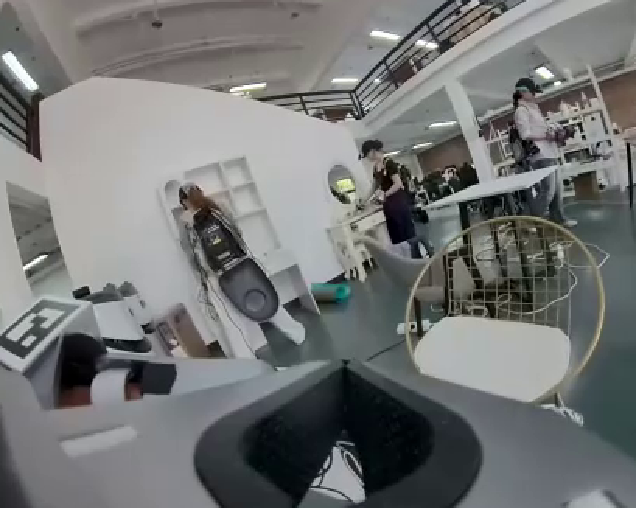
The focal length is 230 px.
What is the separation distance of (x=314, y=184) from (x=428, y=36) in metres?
3.80

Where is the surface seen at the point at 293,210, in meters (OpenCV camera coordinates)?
(-0.288, -0.498, 2.670)

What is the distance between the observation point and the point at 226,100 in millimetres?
2406

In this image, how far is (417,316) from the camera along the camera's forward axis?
1307mm

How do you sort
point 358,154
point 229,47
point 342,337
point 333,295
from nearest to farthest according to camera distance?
point 342,337
point 333,295
point 358,154
point 229,47

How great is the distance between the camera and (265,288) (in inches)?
59.46

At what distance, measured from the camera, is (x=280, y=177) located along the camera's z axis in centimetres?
261.8

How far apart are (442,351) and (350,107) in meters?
5.83

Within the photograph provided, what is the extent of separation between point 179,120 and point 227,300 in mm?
2058

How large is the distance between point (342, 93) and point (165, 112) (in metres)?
4.29

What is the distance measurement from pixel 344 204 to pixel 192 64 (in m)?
5.63

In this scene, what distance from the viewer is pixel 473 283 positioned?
2.680 feet

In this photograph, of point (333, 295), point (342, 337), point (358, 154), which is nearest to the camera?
point (342, 337)

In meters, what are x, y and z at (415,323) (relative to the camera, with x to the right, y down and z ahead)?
(0.633, 0.464, 1.422)

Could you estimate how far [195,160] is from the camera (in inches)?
87.57

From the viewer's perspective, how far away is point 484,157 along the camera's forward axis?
9.379 ft

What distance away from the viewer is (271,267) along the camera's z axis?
209.8cm

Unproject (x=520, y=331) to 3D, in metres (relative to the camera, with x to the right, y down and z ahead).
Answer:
(0.524, 0.211, 0.472)

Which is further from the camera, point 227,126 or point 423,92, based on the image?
point 423,92

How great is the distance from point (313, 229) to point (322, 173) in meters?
0.75

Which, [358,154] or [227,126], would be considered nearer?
[227,126]

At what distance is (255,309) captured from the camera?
4.874 ft

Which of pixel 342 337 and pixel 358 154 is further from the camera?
pixel 358 154
